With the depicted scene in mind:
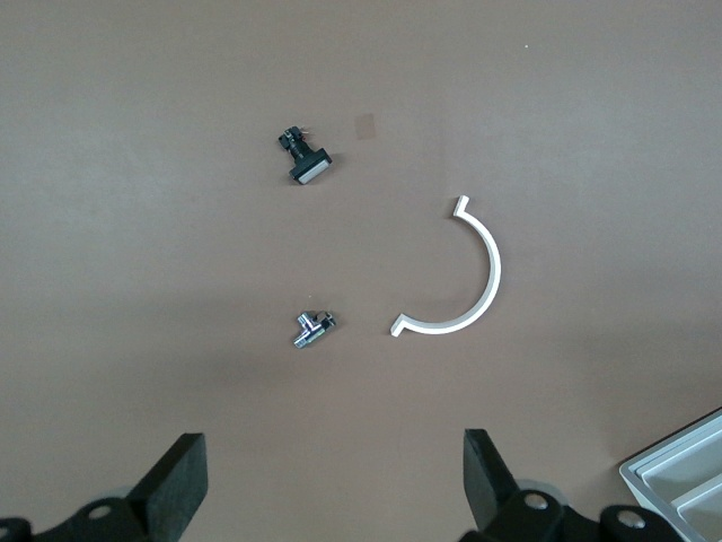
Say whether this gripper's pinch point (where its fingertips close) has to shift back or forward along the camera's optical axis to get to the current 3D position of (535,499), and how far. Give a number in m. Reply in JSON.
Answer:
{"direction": "back", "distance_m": 0.060}

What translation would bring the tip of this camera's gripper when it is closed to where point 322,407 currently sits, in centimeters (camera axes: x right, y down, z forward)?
(-4.6, 11.3, 42.1)

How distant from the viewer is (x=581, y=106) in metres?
0.526

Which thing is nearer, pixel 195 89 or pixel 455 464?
pixel 195 89

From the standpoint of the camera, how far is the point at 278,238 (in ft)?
1.824

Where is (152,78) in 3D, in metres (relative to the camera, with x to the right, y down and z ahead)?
(-0.260, -0.242, 0.532)

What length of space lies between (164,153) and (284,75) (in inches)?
7.05

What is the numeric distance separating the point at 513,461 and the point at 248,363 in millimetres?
381

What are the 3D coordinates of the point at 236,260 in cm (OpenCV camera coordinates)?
(-16.4, -2.0, 56.1)

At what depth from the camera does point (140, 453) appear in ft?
1.965

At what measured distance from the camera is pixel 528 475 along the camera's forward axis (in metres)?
0.592

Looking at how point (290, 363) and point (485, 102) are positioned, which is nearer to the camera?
point (485, 102)

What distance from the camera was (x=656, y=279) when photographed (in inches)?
21.74

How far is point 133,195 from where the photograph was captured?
0.552 meters

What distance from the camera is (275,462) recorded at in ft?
1.959

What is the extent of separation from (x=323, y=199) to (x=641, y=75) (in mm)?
411

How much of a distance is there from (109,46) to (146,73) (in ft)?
0.173

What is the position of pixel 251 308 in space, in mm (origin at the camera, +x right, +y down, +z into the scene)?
(-148, 43, 569)

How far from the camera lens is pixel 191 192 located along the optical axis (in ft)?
1.805

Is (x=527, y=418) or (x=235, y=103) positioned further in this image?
(x=527, y=418)

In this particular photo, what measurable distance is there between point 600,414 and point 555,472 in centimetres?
10.0

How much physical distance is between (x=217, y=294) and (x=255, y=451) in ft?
0.728

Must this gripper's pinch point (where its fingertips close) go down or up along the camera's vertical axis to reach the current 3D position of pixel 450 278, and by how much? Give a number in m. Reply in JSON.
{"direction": "up", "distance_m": 0.059}

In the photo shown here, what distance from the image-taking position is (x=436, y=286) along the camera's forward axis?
0.560 m

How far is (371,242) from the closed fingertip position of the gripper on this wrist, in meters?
0.404
